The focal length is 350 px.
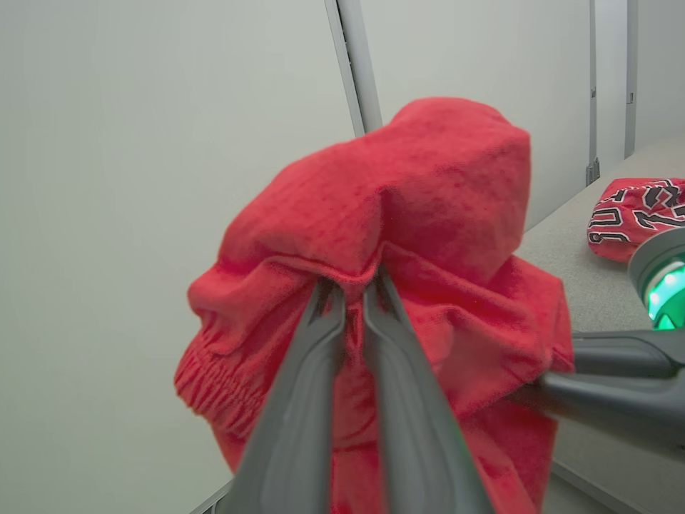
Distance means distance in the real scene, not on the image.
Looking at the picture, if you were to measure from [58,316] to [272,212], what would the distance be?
517 millimetres

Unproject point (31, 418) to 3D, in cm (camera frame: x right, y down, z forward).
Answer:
(-41.4, 21.6, 46.8)

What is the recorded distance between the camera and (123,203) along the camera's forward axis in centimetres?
47.9

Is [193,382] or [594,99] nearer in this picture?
[193,382]

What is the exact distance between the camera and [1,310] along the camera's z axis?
42.9 cm

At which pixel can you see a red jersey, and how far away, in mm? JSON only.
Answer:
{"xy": [663, 210], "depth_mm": 398}

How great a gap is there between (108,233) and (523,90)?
3.574ft

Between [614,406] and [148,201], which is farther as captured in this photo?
[148,201]

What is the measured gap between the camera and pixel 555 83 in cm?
107.3

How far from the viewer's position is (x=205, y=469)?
0.636 meters

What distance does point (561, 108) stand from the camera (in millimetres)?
1132

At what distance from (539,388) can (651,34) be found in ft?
5.563

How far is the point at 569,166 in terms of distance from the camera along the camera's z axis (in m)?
1.256

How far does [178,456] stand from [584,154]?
1632mm

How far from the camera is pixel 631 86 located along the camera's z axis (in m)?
1.239

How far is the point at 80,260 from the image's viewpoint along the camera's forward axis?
0.465m

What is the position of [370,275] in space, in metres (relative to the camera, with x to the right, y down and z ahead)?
(0.007, 0.005, 0.089)

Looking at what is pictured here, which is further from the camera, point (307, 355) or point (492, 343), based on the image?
point (492, 343)
